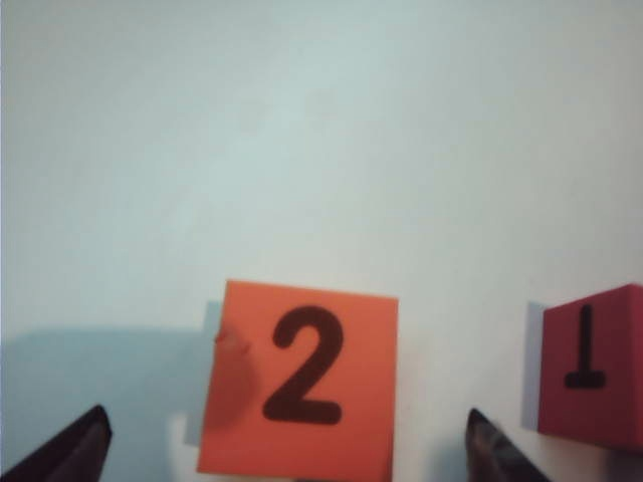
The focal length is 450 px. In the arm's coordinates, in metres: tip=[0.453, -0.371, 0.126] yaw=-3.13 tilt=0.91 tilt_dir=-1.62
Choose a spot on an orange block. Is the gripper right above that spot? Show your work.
Orange block: at (299, 407)
Spot straight below the gripper: (285, 426)
Offset right in the picture ≈ 0.003 m
Offset up in the picture ≈ 0.005 m
Picture right, in the arm's axes = (cos(yaw), sin(yaw)) = (cos(-3.13), sin(-3.13)) = (-1.000, -0.012)
Picture up, in the arm's axes = (-sin(yaw), cos(yaw)) = (0.012, -1.000)
Move = offset right * picture right + offset up * picture up = 0.003 * (-1.000, -0.012) + 0.005 * (0.012, -1.000) = (-0.003, -0.005) m
Goal = tip + move = (0.453, -0.371) + (-0.003, -0.005) = (0.450, -0.376) m
Distance to move = sqrt((-0.003)^2 + (-0.005)^2) = 0.006 m
Lined up (within 0.02 m)? 0.006 < 0.02, so yes
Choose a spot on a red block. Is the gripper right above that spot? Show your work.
Red block: at (593, 333)
Spot straight below the gripper: (285, 426)
Offset right in the picture ≈ 0.104 m
Offset up in the picture ≈ 0.033 m
Picture right, in the arm's axes = (cos(yaw), sin(yaw)) = (cos(-3.13), sin(-3.13)) = (-1.000, -0.012)
Picture up, in the arm's axes = (-sin(yaw), cos(yaw)) = (0.012, -1.000)
Move = offset right * picture right + offset up * picture up = 0.104 * (-1.000, -0.012) + 0.033 * (0.012, -1.000) = (-0.104, -0.034) m
Goal = tip + move = (0.453, -0.371) + (-0.104, -0.034) = (0.349, -0.405) m
Distance to move = sqrt((-0.104)^2 + (-0.034)^2) = 0.109 m
Lined up (within 0.02 m)? 0.109 >= 0.02, so no
